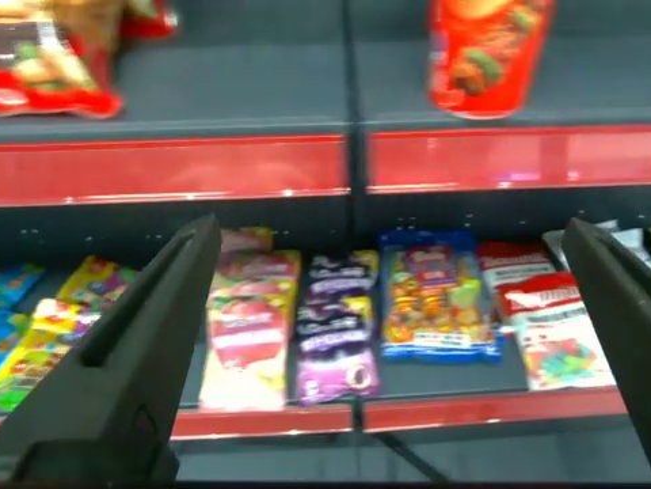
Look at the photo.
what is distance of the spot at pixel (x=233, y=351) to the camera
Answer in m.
approx. 0.624 m
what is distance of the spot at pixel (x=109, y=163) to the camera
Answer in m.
approx. 0.301 m
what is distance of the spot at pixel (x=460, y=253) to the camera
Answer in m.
approx. 0.707 m
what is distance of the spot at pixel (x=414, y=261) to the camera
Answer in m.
approx. 0.693 m
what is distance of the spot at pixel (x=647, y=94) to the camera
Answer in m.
approx. 0.300 m
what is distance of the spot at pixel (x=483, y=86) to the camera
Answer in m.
approx. 0.276 m
